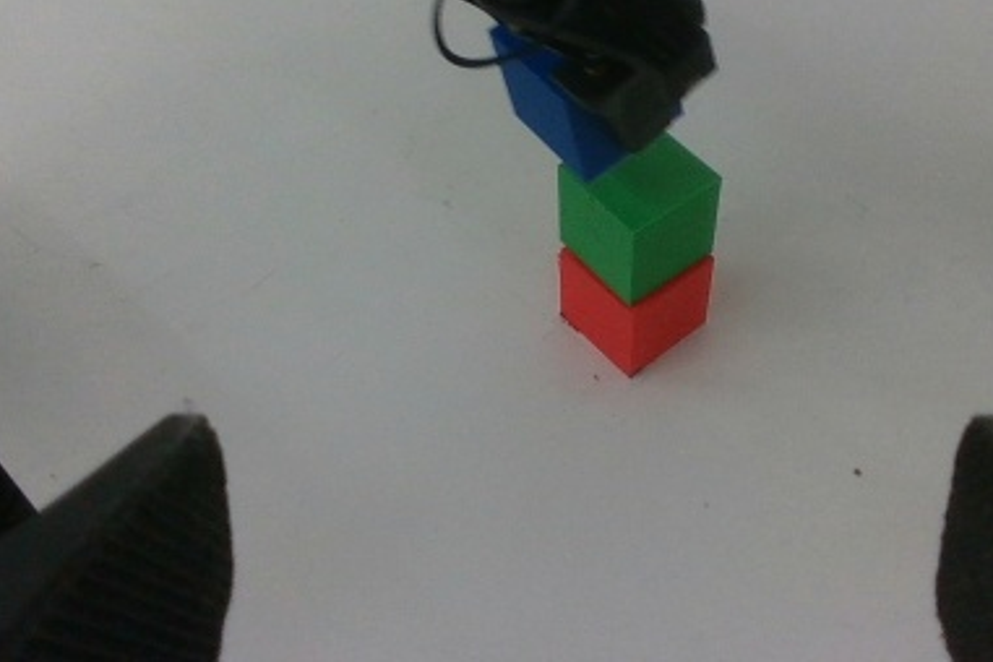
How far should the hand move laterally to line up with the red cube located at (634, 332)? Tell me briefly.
Should be 4.2 cm to the right.

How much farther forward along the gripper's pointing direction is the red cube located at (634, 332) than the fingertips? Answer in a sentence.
I'd say 37.0 cm.

